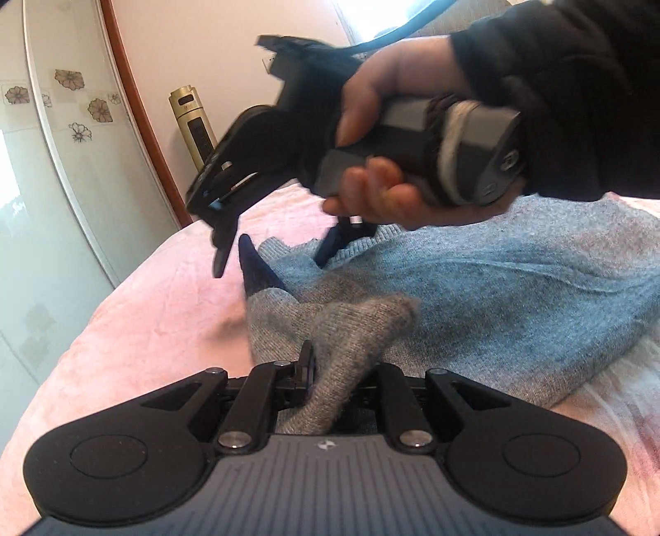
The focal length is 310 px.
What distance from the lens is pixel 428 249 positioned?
0.232 m

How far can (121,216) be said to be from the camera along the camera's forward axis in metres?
1.004

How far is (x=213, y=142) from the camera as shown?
121.7 centimetres

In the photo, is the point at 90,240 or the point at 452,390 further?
the point at 90,240

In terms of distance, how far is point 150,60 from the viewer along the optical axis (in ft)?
3.733

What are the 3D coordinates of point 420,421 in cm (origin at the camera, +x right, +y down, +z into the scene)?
(2.3, 3.6, 6.6)

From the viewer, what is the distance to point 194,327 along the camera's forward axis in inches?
9.95

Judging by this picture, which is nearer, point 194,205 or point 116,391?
point 194,205

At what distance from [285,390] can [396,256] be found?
0.549 feet

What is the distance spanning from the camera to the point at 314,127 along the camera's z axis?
0.153 m

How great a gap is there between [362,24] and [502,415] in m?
1.753

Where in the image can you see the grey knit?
(350, 330)

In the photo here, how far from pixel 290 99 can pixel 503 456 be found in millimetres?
172

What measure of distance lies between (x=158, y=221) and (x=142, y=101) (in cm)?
69.5

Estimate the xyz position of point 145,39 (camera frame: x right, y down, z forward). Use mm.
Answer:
(-971, -1269, 1074)

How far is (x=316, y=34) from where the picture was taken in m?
1.200

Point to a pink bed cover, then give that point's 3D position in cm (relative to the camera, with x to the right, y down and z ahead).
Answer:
(144,322), at (-20.2, 5.3, 30.0)

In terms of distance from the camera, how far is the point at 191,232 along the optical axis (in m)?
0.639

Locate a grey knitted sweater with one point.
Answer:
(474, 297)

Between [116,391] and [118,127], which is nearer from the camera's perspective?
[116,391]
